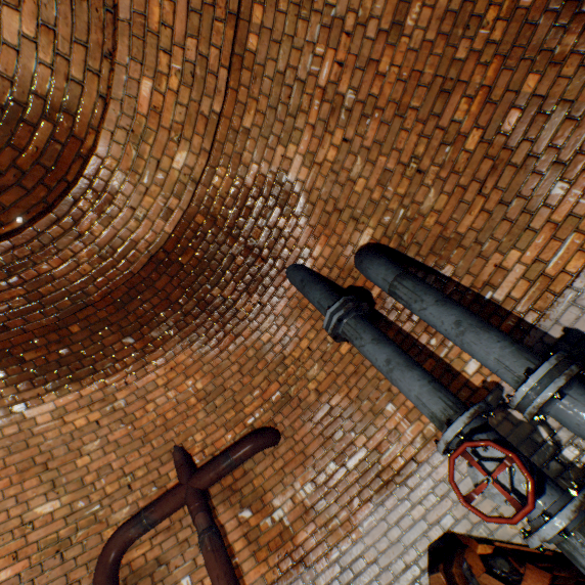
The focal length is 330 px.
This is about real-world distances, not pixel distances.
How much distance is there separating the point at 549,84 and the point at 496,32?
56cm

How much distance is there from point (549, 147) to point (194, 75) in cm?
272

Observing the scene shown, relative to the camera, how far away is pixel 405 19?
107 inches

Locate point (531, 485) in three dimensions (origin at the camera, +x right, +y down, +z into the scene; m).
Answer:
(1.18, 0.95, 1.62)

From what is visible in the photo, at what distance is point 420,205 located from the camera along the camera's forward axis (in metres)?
3.12

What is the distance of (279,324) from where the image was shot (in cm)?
373

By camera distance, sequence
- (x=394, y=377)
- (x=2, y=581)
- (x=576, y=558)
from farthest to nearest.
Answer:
(x=2, y=581)
(x=394, y=377)
(x=576, y=558)

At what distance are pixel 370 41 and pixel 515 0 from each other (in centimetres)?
101

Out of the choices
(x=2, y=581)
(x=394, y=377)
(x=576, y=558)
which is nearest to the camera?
(x=576, y=558)

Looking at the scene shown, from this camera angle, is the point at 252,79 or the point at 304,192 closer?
the point at 252,79

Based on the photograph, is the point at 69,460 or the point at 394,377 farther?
the point at 69,460

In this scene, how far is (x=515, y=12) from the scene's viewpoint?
2473 mm

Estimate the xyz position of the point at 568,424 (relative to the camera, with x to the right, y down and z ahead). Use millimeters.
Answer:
(1534, 742, 1846)

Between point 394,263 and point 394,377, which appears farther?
point 394,263

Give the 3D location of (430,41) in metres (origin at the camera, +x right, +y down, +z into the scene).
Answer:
(1.10, -2.00, 2.73)

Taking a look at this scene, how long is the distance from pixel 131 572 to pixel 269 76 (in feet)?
15.4

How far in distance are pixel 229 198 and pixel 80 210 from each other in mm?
1302

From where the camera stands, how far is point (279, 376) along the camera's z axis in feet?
12.2

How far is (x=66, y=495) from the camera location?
3137 mm

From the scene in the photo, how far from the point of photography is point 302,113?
3.05m

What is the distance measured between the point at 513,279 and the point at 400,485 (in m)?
2.05

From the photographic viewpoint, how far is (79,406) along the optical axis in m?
3.31

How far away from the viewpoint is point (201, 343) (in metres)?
3.69
